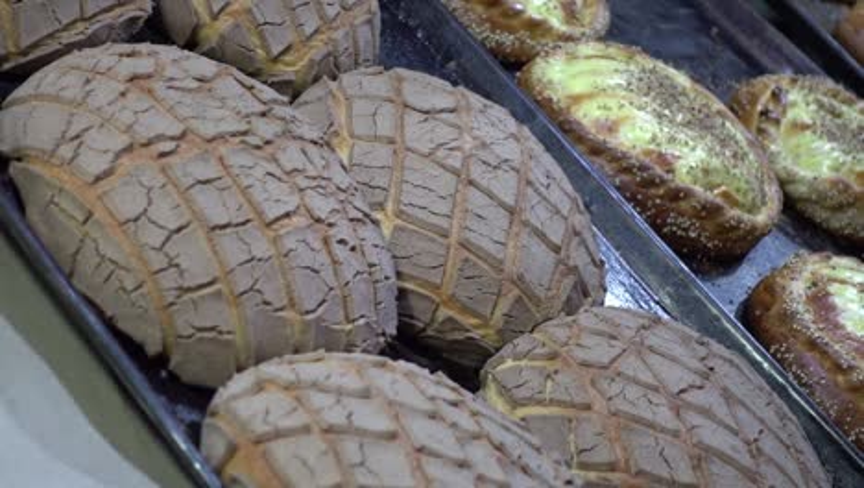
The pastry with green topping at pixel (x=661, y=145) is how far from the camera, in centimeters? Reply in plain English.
The estimated depth of the pastry with green topping at pixel (x=661, y=145) from the camera is 88.0 cm.

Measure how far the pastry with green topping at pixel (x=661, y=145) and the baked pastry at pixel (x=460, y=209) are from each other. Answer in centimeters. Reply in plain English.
The real-world distance between the pastry with green topping at pixel (x=661, y=145) and the baked pastry at pixel (x=460, y=209) is approximately 23.2 cm.

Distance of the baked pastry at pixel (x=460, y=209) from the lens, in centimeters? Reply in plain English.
Measured from the camera, the baked pastry at pixel (x=460, y=209) is 67.3 cm away.

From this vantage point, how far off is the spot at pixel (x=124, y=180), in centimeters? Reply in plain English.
The depth of the spot at pixel (x=124, y=180) is 60.9 cm.

